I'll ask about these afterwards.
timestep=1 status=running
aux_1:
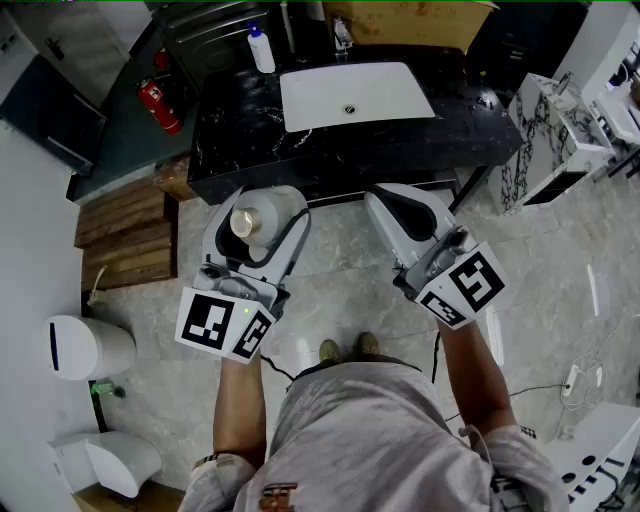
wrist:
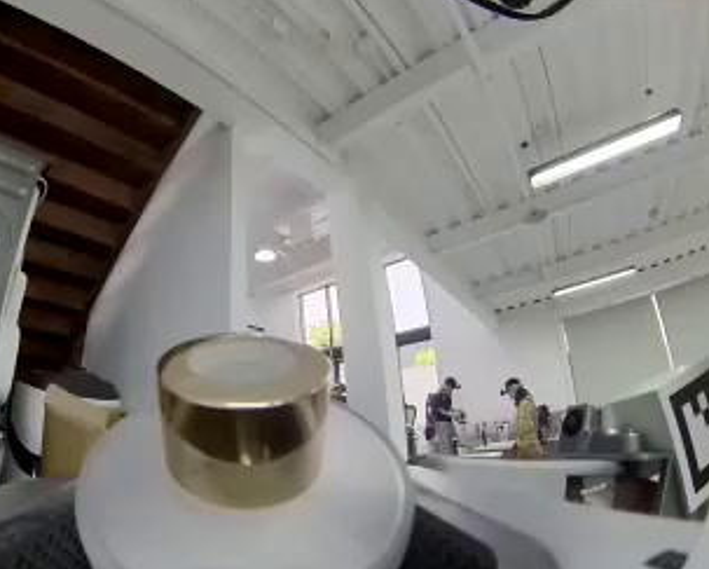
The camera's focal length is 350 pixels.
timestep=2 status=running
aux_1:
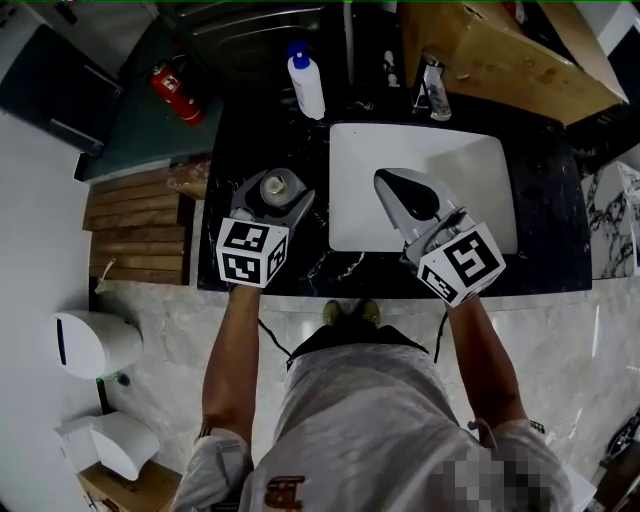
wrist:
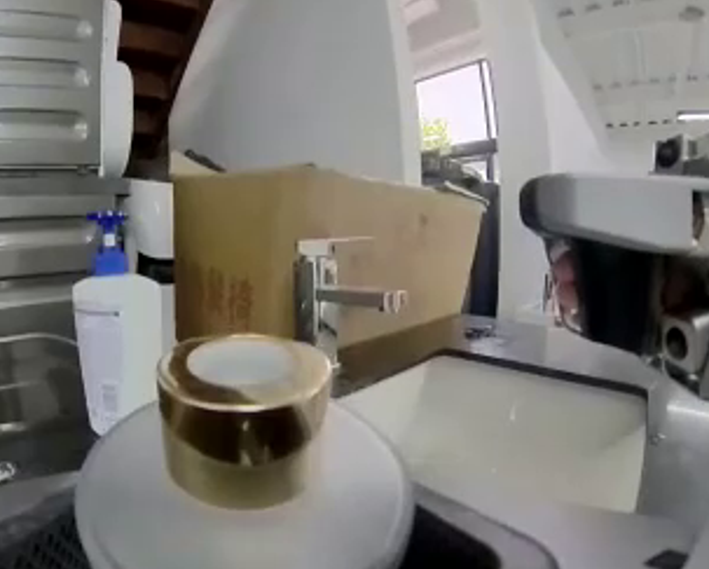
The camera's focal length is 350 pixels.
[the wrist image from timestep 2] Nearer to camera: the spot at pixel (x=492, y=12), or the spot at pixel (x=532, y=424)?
the spot at pixel (x=532, y=424)
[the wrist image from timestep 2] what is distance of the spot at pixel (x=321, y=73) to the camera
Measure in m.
1.19m
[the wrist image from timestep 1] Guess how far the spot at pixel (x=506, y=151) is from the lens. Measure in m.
2.74m
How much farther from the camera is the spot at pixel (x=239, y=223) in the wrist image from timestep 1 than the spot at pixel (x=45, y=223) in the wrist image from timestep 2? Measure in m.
1.16m
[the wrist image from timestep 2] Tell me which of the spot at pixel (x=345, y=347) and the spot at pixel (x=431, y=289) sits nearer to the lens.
the spot at pixel (x=345, y=347)
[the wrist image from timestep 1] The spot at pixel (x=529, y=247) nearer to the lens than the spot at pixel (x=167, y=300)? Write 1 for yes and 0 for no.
0
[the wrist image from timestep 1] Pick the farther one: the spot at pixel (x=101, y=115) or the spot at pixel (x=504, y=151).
the spot at pixel (x=504, y=151)
